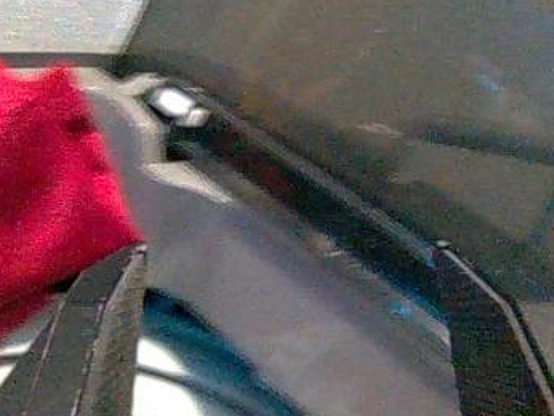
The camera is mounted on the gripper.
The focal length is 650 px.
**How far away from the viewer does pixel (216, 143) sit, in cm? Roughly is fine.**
31 cm

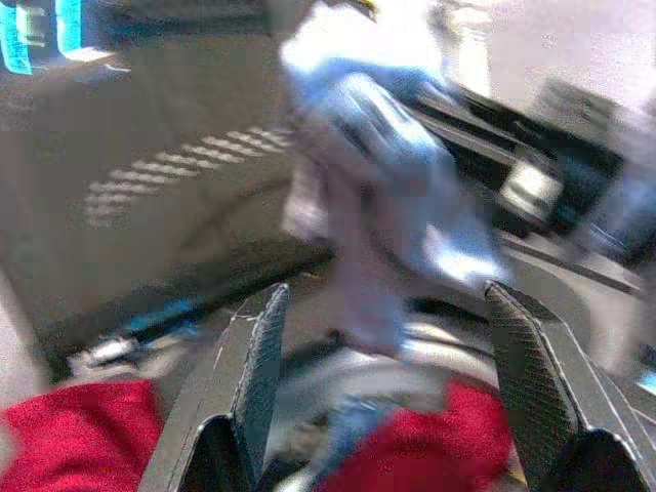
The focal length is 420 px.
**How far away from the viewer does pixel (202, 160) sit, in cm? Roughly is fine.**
39 cm

